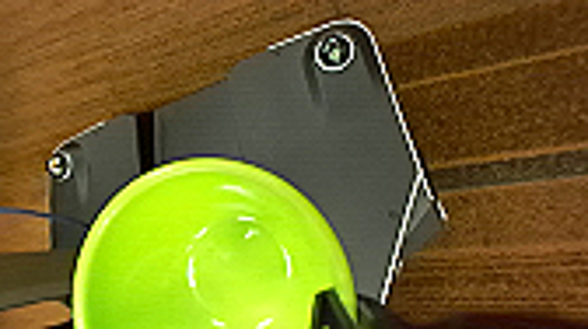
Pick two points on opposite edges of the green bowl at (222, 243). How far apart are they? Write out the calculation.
Physical size ≈ 11.7 cm
Endpoints: (85, 243), (337, 243)
Size in pixels = 337 − 85 = 252 px
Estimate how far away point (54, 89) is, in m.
1.011
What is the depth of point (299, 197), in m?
0.154
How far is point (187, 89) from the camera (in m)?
0.831
